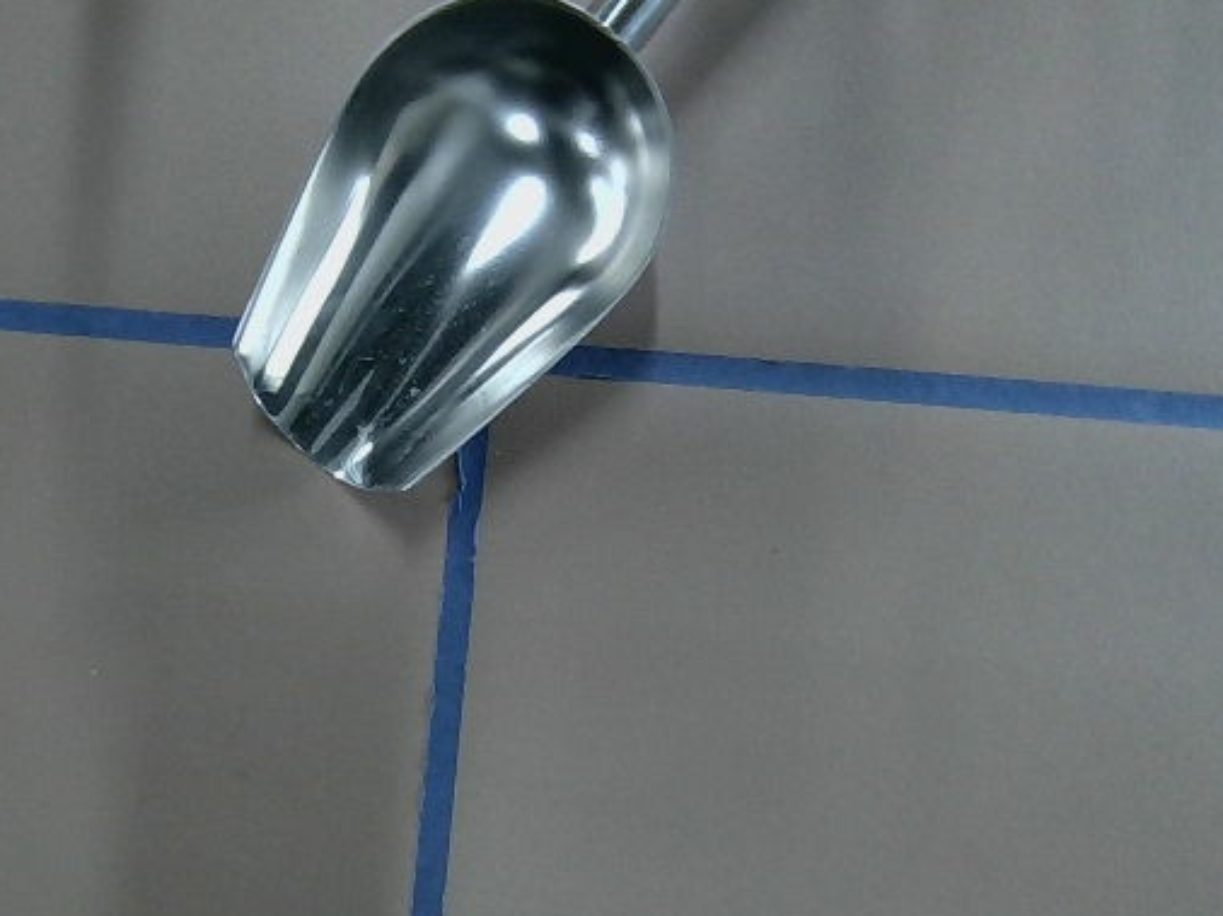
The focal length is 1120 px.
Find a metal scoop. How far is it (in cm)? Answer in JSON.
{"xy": [458, 235], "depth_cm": 32.7}
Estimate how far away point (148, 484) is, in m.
0.355
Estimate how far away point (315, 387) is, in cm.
34.0
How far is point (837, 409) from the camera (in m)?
0.342
